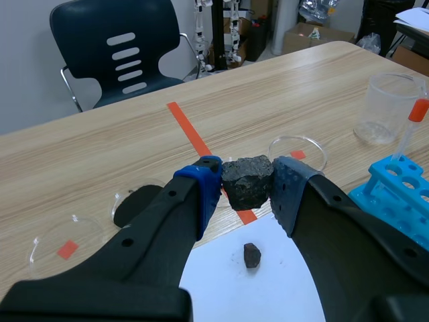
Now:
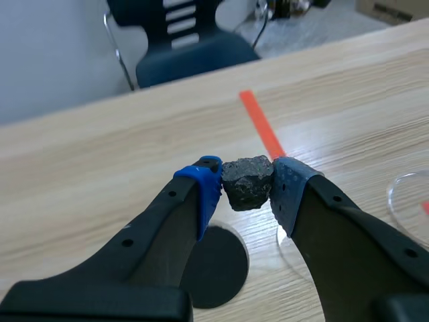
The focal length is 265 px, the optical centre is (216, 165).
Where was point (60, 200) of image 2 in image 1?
[25, 185]
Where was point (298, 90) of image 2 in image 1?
[210, 98]
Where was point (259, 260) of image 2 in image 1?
hidden
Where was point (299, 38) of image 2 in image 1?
hidden
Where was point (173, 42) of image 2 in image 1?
[124, 90]
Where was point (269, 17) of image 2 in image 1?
[209, 68]
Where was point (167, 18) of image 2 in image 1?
[117, 69]
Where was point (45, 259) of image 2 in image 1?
[13, 223]
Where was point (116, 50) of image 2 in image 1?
[73, 97]
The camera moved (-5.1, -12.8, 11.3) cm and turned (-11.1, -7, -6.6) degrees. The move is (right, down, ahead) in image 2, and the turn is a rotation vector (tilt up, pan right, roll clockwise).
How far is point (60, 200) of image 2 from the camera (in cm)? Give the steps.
Match in image 1: (25, 185)
Lens distortion: small
With the camera's turn undone = (25, 185) rotated by (11.1, 7, 6.6) degrees = (70, 115)
Parallax in y = 115 - 200 = -85 px
Pixels from centre = 115 - 165 = -50 px
Depth = (focal length * move down - pixels from centre * move ahead) / parallax = (265 * (-12.8) - (-50) * 11.3) / (-85) = (-3392 - (-565)) / (-85) = -2827 / (-85) = 33.3 cm
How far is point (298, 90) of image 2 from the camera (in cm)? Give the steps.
Match in image 1: (210, 98)
Lens distortion: small
With the camera's turn undone = (210, 98) rotated by (11.1, 7, 6.6) degrees = (255, 41)
Parallax in y = 41 - 90 = -49 px
Pixels from centre = 41 - 165 = -124 px
Depth = (focal length * move down - pixels from centre * move ahead) / parallax = (265 * (-12.8) - (-124) * 11.3) / (-49) = (-3392 - (-1401.2)) / (-49) = -1990.8 / (-49) = 40.6 cm
